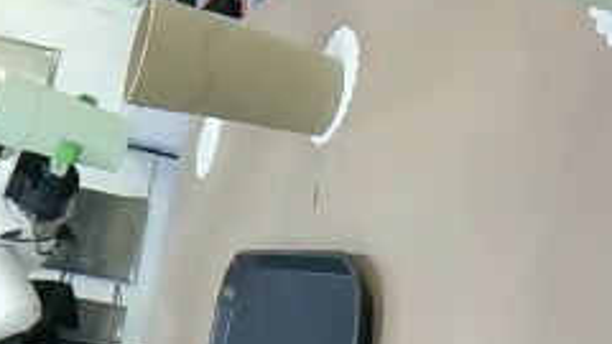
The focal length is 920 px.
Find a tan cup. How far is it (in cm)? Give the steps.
Location: (197, 62)
Opposite edges: (227, 117), (246, 25)
Size in pixels = √((246 - 227)² + (117 - 25)²) = 94 px
Physical size ≈ 7.1 cm
Distance from the camera = focal length × physical size / size in pixels = 920 × 7.1 / 94 = 69.5 cm
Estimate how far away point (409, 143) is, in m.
0.563
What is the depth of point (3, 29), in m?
4.396
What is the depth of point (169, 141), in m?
4.405
